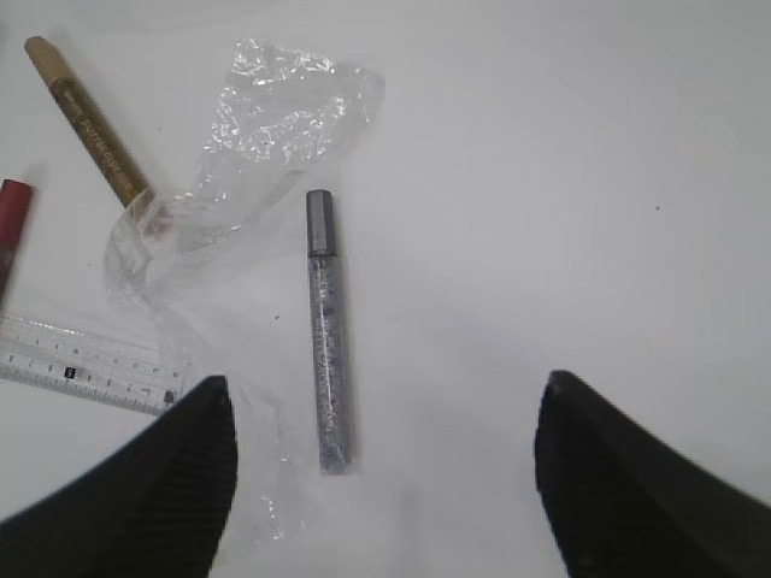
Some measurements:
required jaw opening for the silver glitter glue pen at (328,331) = 1.6 cm.
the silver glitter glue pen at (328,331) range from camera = 26.7 cm.
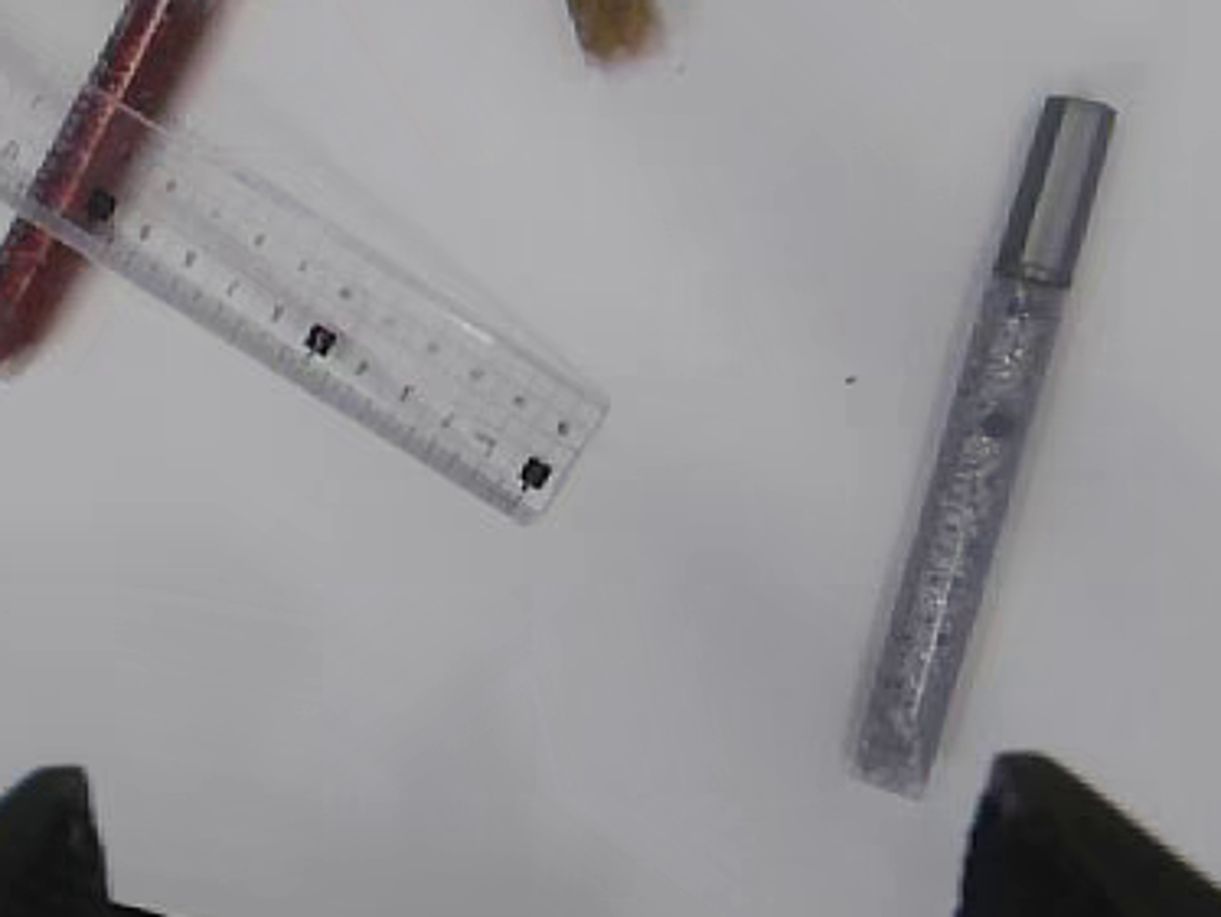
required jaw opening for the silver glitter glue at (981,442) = 1.5 cm.
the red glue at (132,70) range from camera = 31.0 cm.
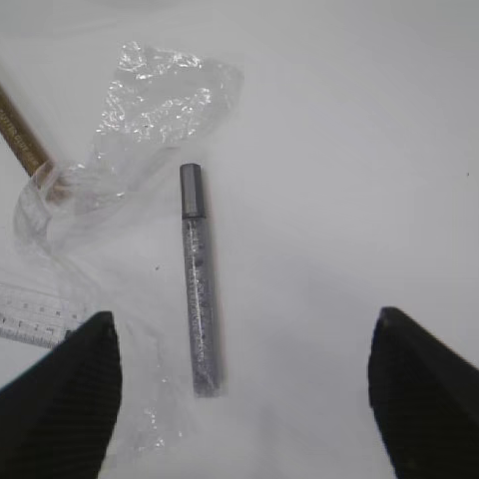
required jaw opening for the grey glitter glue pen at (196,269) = 1.6 cm.
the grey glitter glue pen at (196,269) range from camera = 27.0 cm.
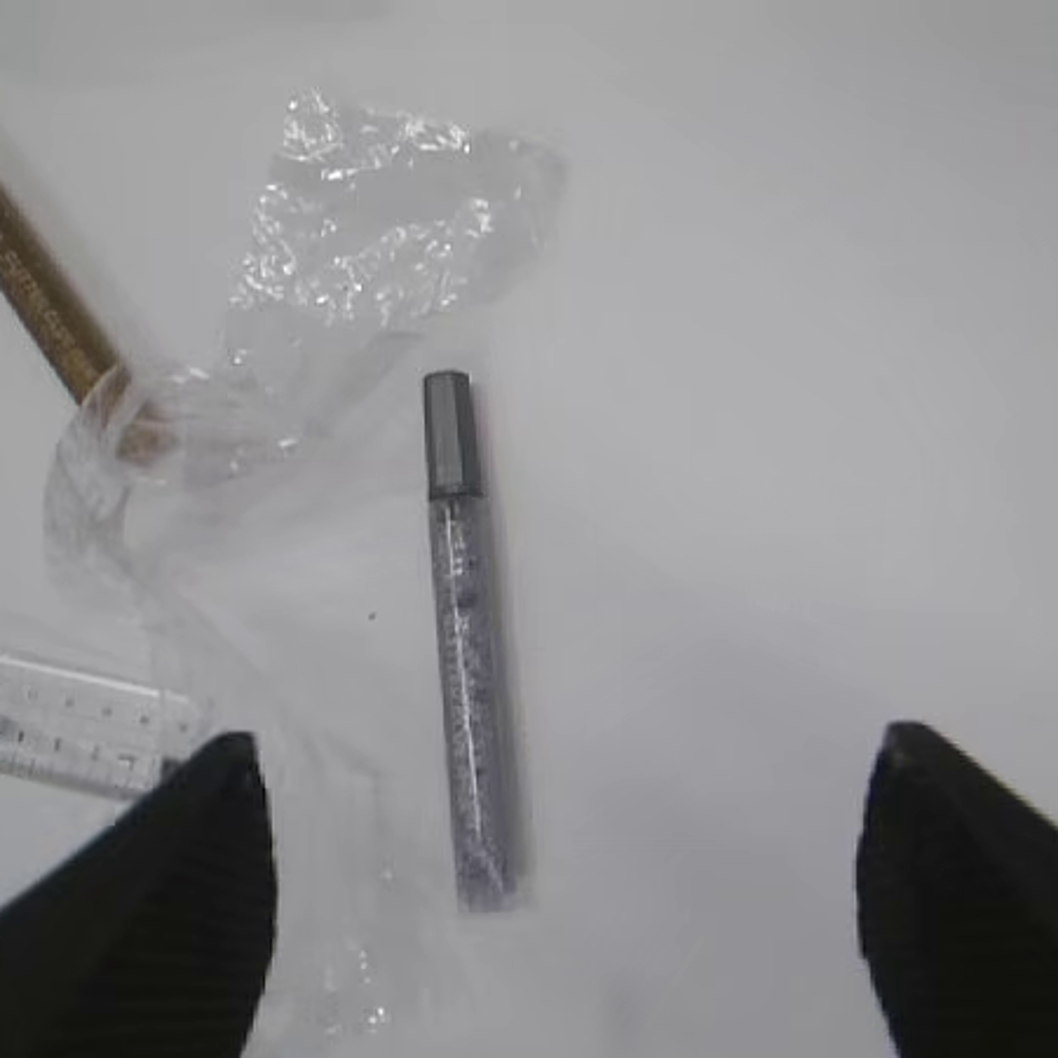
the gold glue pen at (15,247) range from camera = 31.3 cm.
